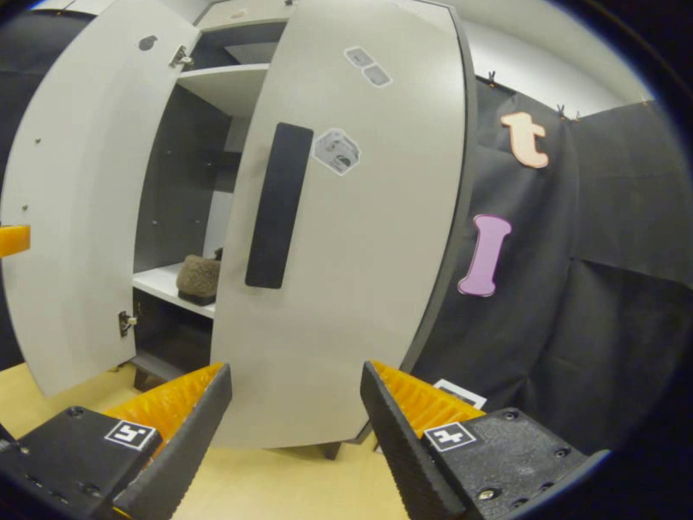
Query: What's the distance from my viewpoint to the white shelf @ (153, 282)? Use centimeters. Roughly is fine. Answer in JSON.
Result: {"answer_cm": 41}
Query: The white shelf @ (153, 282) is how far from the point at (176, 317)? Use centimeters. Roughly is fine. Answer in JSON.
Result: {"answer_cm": 21}
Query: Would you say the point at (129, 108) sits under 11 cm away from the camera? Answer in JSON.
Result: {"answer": false}
